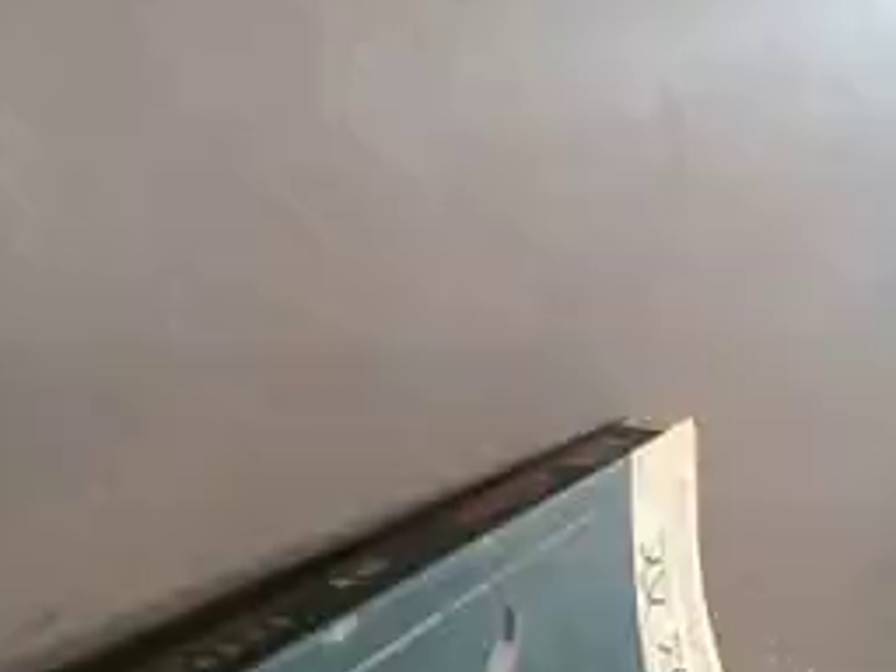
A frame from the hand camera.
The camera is 119 mm above the work surface.
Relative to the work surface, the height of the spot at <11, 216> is 0 mm.
